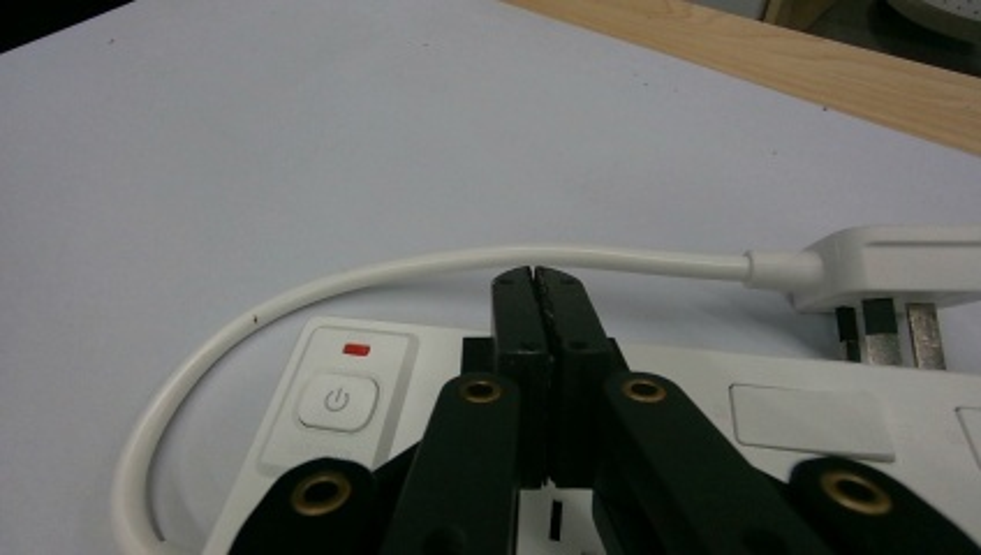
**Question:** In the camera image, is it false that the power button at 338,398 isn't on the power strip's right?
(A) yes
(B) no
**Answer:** B

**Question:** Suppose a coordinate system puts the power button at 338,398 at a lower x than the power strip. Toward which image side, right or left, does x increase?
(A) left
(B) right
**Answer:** B

